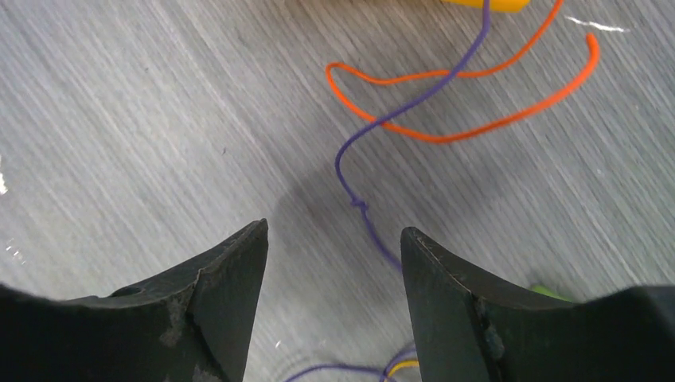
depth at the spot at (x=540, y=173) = 6 in
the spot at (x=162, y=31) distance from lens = 6 in
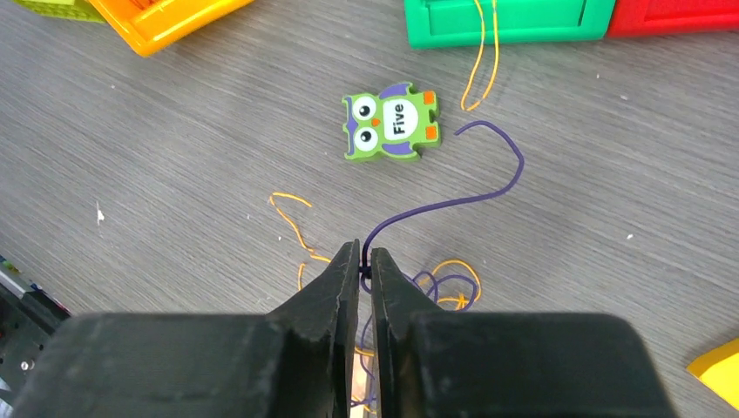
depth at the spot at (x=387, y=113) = 11 in
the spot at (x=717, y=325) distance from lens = 9 in
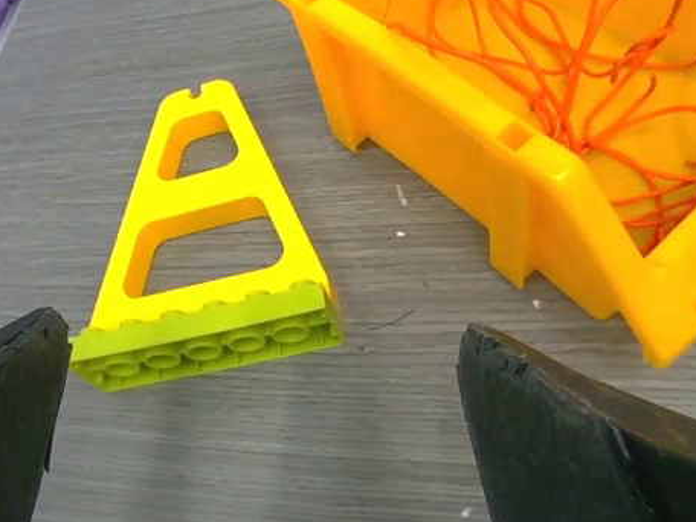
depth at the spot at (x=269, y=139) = 11 in
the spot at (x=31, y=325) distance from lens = 5 in
